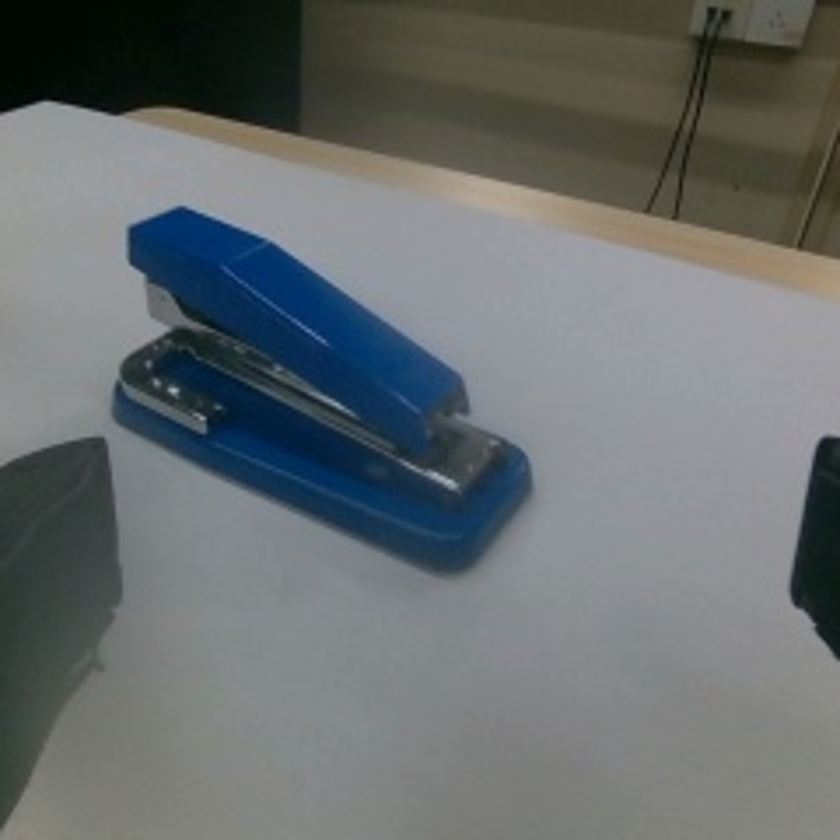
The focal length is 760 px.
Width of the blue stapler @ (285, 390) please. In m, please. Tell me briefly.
The blue stapler @ (285, 390) has a width of 0.058 m.
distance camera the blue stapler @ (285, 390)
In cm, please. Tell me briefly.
The blue stapler @ (285, 390) has a depth from the camera of 22.1 cm.
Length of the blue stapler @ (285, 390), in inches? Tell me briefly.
The longest visible dimension of the blue stapler @ (285, 390) is 5.1 in.
